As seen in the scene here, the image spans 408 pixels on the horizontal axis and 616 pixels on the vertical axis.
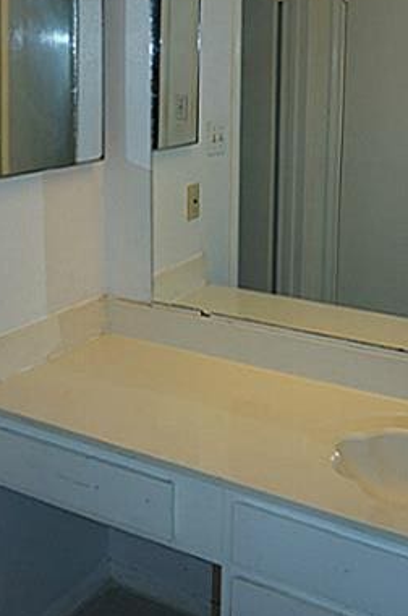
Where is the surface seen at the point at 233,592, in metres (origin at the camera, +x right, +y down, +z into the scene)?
(0.06, 0.54, 1.60)

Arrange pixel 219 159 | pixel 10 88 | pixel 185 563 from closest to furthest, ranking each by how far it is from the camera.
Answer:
pixel 10 88
pixel 219 159
pixel 185 563

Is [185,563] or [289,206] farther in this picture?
[185,563]

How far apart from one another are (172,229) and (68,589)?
1086mm

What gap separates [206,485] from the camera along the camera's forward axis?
156 centimetres

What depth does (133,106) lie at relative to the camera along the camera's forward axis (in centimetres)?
206

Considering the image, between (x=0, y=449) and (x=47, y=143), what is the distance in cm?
72

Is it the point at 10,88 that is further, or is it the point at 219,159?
the point at 219,159

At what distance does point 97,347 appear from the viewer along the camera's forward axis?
2159 millimetres

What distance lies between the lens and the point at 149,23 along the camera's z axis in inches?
78.2

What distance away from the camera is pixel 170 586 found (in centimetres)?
247

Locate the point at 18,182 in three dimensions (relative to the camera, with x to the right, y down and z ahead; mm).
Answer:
(-448, -304, 1895)

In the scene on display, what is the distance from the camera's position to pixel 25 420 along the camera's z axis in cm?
177

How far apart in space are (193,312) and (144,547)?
0.80 meters

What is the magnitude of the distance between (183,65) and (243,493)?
42.9 inches

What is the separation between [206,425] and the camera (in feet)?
5.68

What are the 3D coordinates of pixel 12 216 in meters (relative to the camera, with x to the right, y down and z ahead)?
(-0.46, -0.22, 1.90)

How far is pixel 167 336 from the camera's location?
215 cm

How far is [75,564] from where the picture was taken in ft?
7.89

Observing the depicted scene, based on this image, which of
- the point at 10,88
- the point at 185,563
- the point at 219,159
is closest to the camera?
the point at 10,88

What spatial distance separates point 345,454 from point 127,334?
79 cm

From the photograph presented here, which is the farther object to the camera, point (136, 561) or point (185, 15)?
point (136, 561)

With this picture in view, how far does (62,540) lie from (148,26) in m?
1.44
